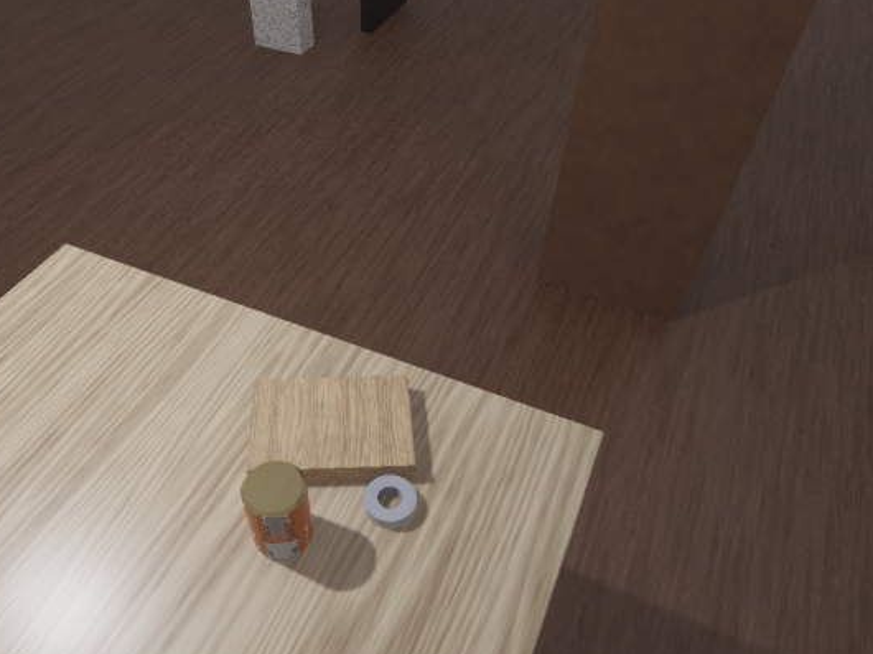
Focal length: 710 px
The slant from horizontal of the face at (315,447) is 0°.
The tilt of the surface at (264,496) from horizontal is 0°.
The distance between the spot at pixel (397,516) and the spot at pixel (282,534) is 14.8 cm.
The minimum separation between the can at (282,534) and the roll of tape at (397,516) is 6.8 cm.
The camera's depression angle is 46°.
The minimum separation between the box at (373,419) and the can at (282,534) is 3.4 cm.
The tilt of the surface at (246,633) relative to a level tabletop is 0°.
